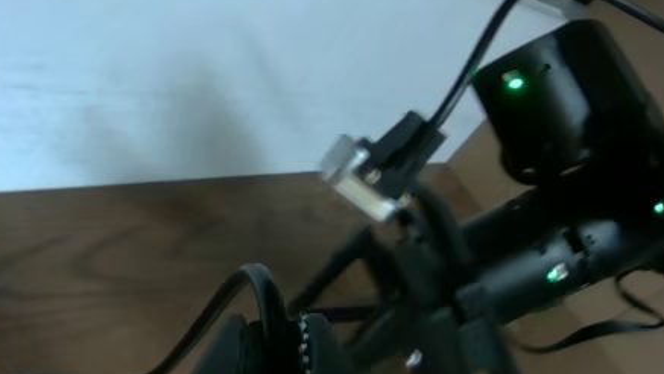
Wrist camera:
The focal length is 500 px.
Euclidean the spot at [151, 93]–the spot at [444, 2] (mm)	402
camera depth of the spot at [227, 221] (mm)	641
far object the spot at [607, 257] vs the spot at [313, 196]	spot at [313, 196]
